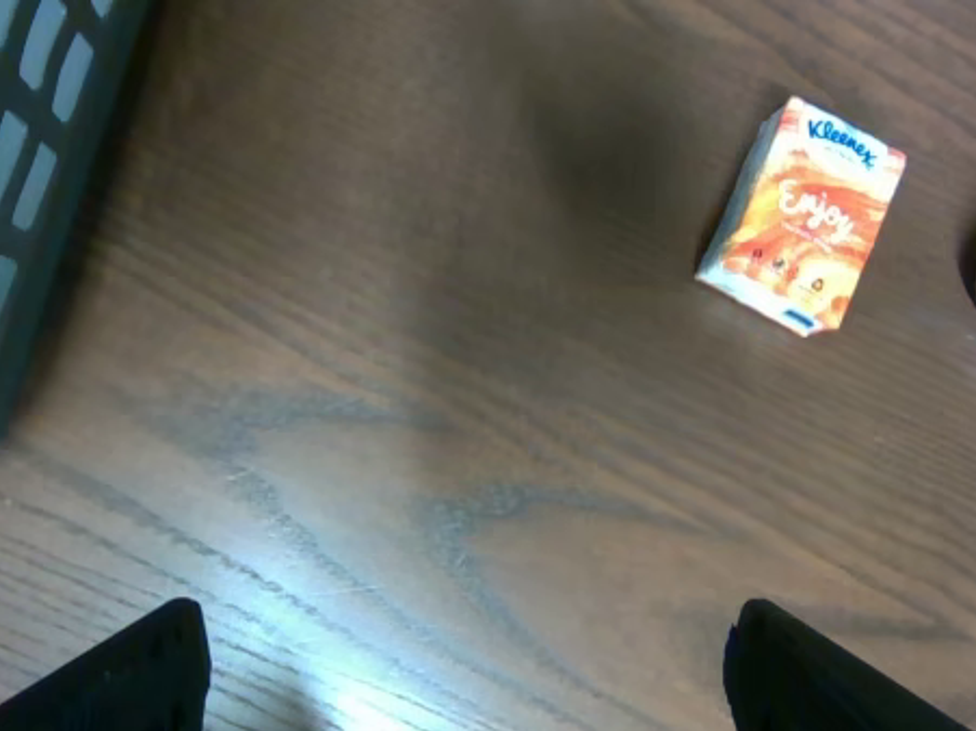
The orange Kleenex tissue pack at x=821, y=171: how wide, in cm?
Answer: 5.2cm.
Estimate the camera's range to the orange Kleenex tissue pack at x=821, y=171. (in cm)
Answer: 25.2cm.
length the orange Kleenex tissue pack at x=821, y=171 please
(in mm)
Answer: 75mm.
